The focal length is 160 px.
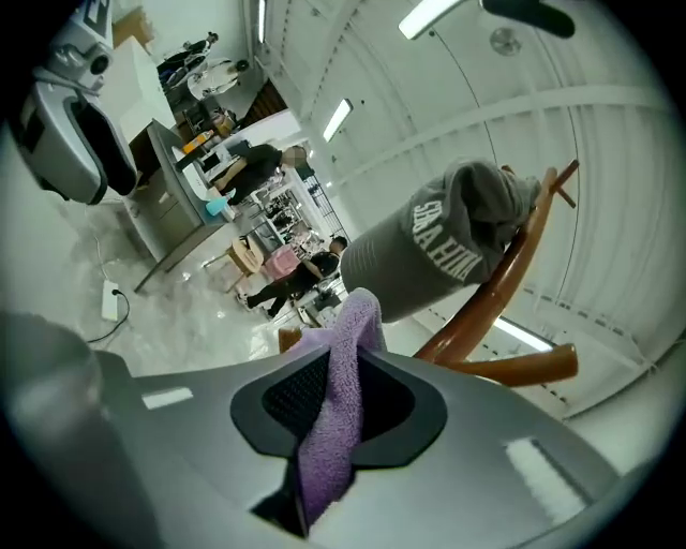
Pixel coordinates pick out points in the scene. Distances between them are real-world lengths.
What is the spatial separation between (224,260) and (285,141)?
10.624 ft

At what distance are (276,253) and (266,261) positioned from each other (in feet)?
0.88

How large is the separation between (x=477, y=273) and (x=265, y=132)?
4885 millimetres

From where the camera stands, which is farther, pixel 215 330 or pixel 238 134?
pixel 238 134

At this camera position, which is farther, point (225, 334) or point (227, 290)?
point (227, 290)

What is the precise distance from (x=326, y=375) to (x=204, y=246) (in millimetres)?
2464

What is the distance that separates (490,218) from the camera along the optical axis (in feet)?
0.32

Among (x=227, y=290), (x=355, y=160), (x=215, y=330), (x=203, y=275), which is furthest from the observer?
(x=355, y=160)

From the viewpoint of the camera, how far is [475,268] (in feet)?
0.38

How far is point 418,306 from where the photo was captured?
161mm

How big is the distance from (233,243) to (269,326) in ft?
4.09

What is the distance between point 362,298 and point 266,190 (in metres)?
4.45

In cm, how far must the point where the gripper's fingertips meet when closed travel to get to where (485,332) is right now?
12.9

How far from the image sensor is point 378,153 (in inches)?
86.12

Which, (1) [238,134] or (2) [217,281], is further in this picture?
(1) [238,134]

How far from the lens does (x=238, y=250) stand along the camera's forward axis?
167.6cm

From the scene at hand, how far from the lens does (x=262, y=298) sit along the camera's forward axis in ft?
6.41

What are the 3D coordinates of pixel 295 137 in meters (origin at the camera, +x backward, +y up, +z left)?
(-3.239, 3.234, 1.191)

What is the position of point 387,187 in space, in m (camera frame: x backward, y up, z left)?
(-2.563, 1.420, -0.749)

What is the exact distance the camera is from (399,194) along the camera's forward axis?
2.43 meters

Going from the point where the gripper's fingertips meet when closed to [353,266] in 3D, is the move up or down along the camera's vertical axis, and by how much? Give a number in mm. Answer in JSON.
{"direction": "up", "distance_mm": 56}

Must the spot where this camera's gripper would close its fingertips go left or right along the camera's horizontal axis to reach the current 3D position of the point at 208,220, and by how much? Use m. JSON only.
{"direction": "left", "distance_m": 0.761}

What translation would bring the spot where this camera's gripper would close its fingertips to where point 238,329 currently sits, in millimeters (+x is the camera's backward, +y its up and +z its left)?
(-1411, -600, 1136)

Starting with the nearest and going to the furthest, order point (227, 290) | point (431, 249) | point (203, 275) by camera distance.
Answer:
point (431, 249), point (203, 275), point (227, 290)

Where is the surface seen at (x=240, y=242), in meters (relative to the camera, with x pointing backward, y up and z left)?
(-1.830, 0.337, 1.302)

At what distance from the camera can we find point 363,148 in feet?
7.81

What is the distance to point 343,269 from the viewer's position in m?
0.18
